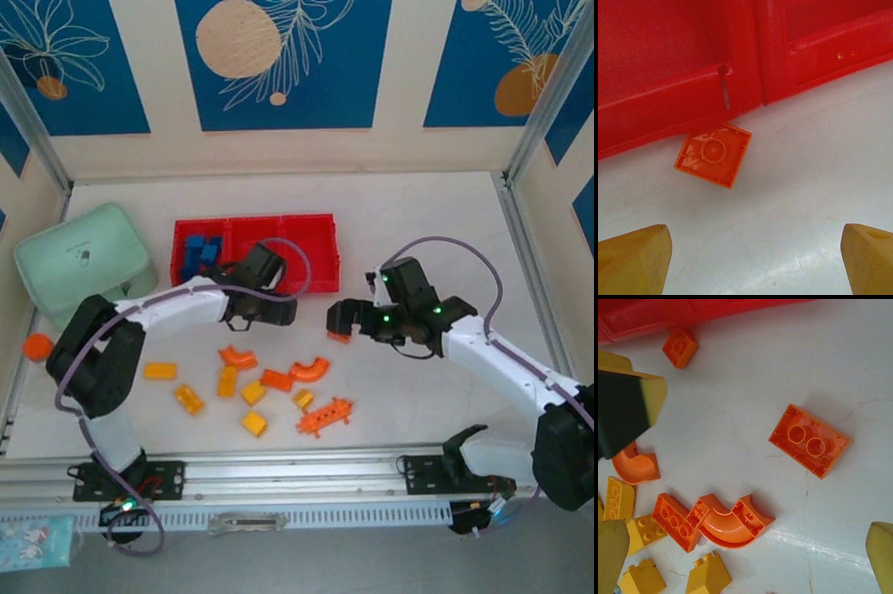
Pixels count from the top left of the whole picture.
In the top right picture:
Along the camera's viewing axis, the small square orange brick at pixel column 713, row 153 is 12.9cm out.
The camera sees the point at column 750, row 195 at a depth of 14.2cm.
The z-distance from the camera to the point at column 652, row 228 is 8.8cm.
